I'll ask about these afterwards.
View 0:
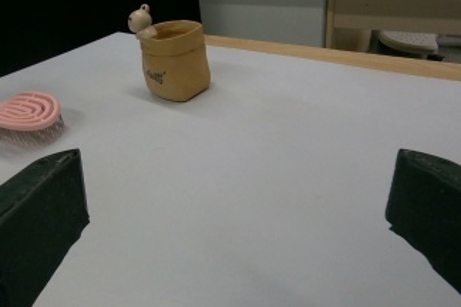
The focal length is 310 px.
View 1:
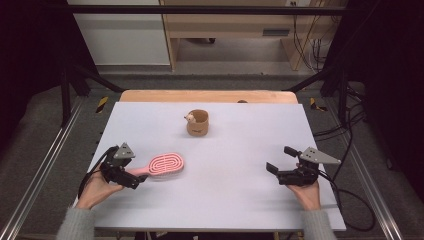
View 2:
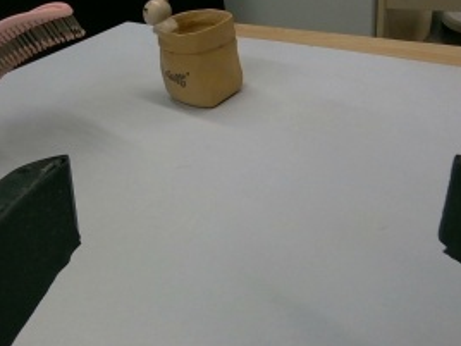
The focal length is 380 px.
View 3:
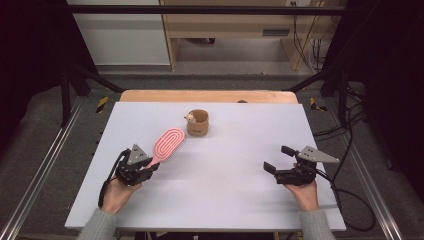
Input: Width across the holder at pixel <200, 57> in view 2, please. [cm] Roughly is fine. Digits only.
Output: 8
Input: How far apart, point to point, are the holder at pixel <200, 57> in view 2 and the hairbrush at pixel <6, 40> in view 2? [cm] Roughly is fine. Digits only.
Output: 16
